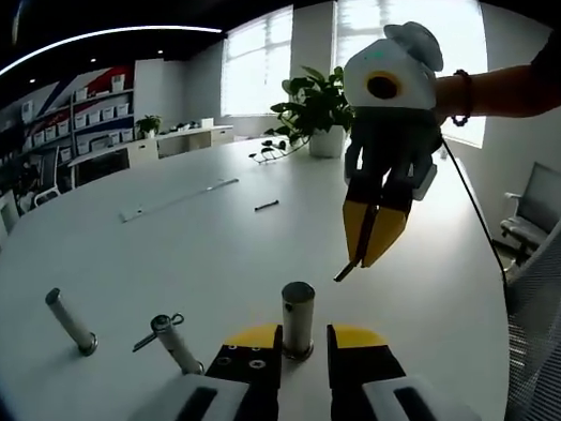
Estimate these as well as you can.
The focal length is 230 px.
(1) What distance is point 234,274 from the camera at? Reply in plain English.
Solution: By my estimate, point 234,274 is 0.24 m from the camera.
(2) What distance is point 150,104 from the camera at? Reply in plain English.
Solution: By my estimate, point 150,104 is 4.19 m from the camera.
(3) What distance is point 131,299 from the camera at? Reply in plain English.
Solution: By my estimate, point 131,299 is 0.19 m from the camera.
